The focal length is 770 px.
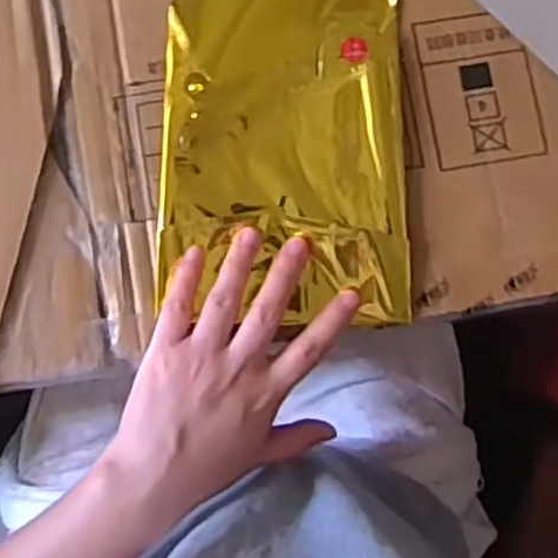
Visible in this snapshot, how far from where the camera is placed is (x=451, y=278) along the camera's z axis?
449 mm

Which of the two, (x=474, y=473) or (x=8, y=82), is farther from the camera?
(x=474, y=473)

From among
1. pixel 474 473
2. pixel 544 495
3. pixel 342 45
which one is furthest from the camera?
pixel 544 495

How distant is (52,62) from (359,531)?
303mm

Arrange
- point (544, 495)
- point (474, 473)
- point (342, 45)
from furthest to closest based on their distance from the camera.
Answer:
point (544, 495), point (474, 473), point (342, 45)

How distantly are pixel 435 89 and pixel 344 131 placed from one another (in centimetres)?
6.2

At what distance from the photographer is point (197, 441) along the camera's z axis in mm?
415

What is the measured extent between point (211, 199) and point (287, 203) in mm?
44

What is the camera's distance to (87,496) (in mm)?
412

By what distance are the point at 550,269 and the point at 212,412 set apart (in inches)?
8.26

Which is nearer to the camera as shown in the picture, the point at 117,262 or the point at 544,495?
the point at 117,262

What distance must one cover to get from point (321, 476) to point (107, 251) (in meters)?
0.180

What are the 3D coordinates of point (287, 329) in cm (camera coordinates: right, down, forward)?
(0.5, 2.6, 43.8)

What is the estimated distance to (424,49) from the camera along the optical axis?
445 millimetres

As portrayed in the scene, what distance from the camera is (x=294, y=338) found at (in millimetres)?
437

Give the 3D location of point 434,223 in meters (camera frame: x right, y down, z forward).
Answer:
(0.090, -0.034, 0.447)

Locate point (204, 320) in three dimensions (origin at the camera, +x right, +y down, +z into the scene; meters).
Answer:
(-0.041, 0.021, 0.430)

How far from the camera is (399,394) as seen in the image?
1.880 ft

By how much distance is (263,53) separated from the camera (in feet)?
1.426

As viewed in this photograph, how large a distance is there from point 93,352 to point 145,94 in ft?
0.492

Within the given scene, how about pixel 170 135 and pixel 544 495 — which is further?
pixel 544 495

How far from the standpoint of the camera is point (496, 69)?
1.469ft

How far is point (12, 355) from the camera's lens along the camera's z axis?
17.16 inches
